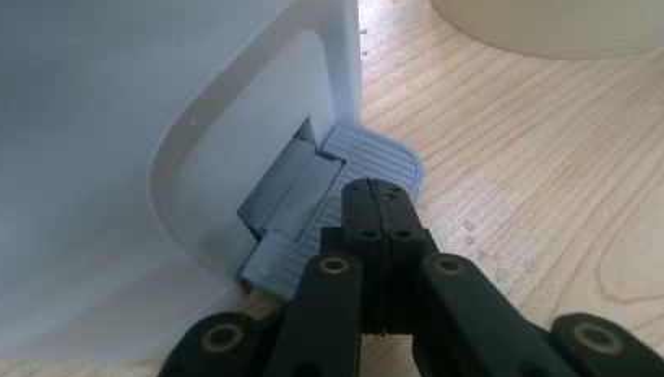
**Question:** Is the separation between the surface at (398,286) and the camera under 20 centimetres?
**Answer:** Yes.

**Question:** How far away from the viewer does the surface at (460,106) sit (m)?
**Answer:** 0.148 metres.

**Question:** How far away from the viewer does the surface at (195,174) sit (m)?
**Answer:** 0.075 metres.

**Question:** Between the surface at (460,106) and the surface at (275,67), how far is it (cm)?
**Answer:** 9.1 centimetres.

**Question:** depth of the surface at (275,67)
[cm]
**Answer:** 8.8 centimetres.

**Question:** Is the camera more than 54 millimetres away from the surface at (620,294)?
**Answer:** Yes.

